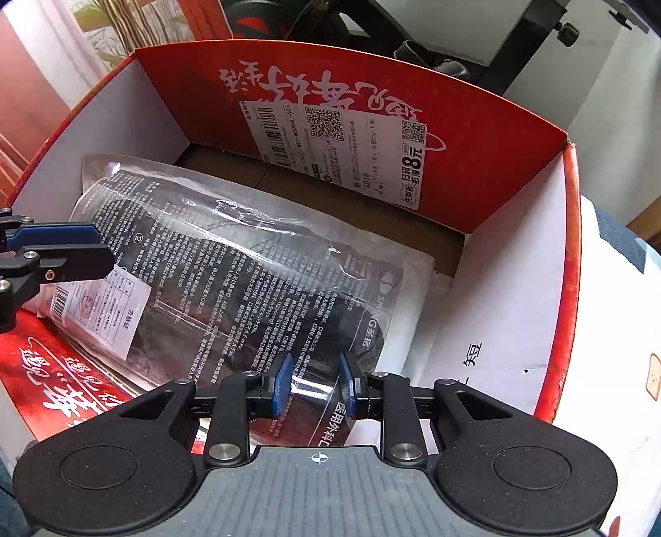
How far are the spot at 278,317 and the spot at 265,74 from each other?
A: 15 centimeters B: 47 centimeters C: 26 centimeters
A: 15 centimeters
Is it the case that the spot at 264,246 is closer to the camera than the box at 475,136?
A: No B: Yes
A: No
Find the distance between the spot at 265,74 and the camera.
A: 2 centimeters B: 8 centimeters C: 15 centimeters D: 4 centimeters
C: 15 centimeters
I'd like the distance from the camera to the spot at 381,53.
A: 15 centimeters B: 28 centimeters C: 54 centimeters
C: 54 centimeters
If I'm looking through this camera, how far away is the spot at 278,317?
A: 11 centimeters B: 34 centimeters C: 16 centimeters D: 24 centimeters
C: 16 centimeters
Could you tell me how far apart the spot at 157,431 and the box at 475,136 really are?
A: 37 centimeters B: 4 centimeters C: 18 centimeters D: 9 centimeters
C: 18 centimeters
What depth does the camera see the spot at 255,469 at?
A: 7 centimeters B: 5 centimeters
B: 5 centimeters
